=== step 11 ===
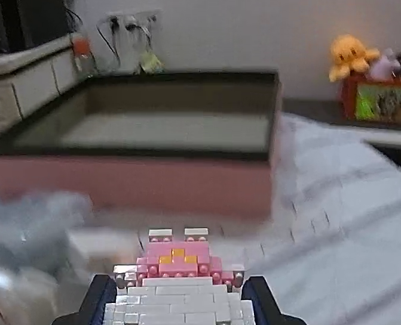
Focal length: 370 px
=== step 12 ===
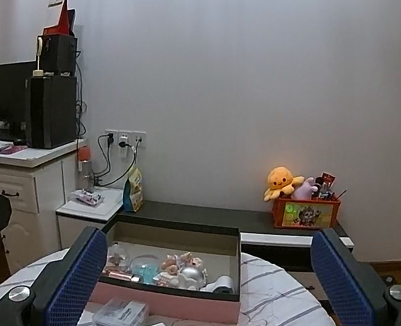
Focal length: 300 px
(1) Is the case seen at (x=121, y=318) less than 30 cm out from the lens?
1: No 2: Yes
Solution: 1
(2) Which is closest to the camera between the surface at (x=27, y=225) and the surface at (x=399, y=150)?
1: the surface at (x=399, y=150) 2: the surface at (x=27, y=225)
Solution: 2
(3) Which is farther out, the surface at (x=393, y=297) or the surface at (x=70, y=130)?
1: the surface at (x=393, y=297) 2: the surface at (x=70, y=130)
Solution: 2
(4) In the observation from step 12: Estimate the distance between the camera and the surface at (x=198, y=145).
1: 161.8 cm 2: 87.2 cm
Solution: 1
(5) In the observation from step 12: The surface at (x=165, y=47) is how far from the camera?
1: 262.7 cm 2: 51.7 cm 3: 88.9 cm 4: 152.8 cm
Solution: 4
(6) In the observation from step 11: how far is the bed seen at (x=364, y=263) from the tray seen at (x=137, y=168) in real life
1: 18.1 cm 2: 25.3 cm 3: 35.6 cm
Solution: 1
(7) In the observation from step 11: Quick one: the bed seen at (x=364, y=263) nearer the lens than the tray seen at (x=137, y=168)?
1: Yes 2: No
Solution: 1
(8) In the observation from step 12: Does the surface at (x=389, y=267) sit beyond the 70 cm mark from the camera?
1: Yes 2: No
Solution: 1
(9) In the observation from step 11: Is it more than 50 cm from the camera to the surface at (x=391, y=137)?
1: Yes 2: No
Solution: 1
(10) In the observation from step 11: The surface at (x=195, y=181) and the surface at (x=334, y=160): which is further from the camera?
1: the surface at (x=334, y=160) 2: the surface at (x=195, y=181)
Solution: 1
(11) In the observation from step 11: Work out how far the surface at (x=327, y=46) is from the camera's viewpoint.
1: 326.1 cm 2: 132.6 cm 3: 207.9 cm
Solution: 2
